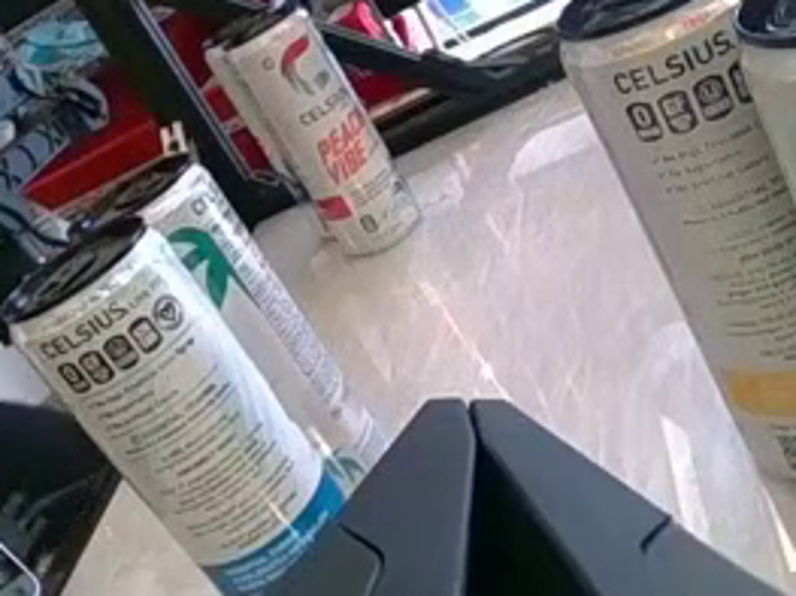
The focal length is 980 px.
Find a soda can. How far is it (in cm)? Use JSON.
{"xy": [128, 343], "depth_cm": 30.2}
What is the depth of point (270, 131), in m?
0.60
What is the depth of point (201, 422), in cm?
31.6
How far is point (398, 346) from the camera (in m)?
0.49
